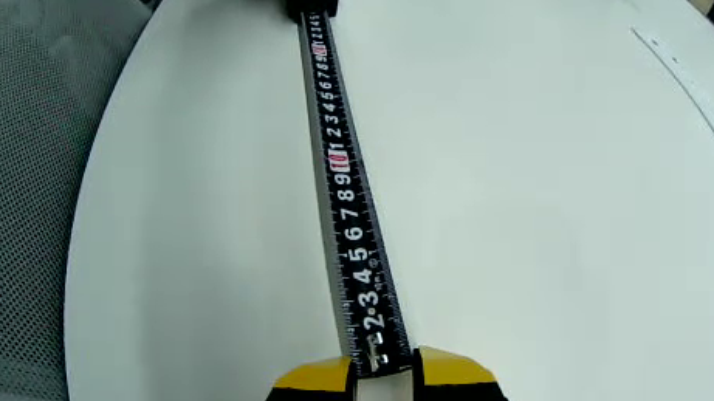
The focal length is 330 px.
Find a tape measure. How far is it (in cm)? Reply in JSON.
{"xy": [364, 293], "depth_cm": 13.3}
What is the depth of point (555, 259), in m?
0.148
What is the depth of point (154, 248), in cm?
15.0
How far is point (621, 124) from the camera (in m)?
0.195
